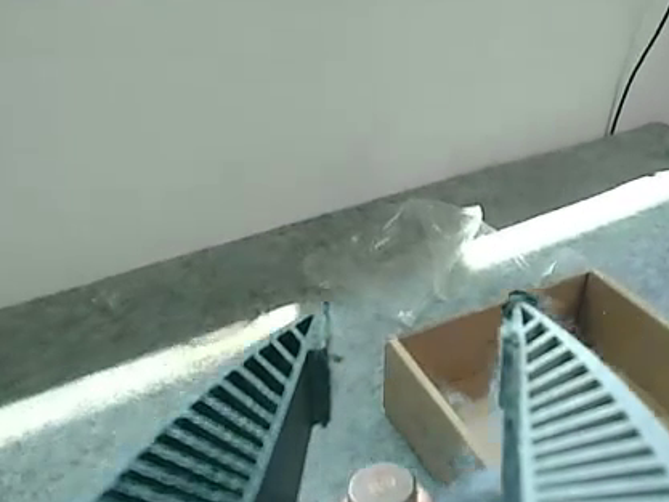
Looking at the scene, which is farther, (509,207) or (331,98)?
(509,207)

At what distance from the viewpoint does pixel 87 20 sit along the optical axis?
451mm

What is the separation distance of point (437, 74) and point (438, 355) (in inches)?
11.05

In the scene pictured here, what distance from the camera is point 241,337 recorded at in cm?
48.4

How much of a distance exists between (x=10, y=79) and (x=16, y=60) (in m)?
0.013

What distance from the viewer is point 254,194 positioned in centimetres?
57.1

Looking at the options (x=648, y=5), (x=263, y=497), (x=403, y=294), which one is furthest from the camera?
(x=648, y=5)

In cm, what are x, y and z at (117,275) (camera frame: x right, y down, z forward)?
(-16.0, 1.7, 54.7)

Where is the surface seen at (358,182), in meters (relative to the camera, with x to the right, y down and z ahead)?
(0.021, -0.059, 0.616)

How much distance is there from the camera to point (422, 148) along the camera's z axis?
2.082 feet

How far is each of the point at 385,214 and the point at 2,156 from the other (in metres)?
0.295

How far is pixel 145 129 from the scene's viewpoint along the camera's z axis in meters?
0.502

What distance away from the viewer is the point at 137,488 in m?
0.086

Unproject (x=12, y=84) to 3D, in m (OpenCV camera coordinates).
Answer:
(-0.196, -0.102, 0.448)

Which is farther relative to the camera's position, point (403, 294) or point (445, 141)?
point (445, 141)

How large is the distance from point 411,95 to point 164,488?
0.545 metres

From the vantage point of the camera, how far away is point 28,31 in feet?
1.439

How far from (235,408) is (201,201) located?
463 millimetres

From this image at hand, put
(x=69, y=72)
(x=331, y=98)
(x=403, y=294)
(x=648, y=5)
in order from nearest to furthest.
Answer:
(x=69, y=72) < (x=403, y=294) < (x=331, y=98) < (x=648, y=5)

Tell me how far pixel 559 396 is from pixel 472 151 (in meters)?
0.583

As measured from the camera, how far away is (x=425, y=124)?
624 millimetres

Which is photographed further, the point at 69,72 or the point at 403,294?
the point at 403,294

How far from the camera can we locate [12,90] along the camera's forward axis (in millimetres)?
450
